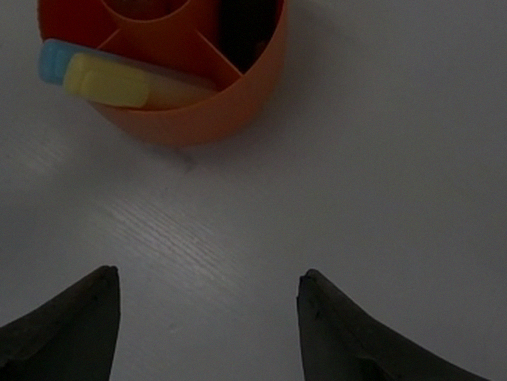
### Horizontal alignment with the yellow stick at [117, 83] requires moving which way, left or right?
left

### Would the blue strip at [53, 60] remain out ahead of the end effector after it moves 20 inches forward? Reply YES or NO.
NO

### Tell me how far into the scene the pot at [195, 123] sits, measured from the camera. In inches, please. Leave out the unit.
13.0

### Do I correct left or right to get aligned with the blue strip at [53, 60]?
left

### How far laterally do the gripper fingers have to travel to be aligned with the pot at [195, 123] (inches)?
left 0.6

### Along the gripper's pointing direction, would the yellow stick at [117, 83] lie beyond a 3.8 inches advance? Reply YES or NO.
YES

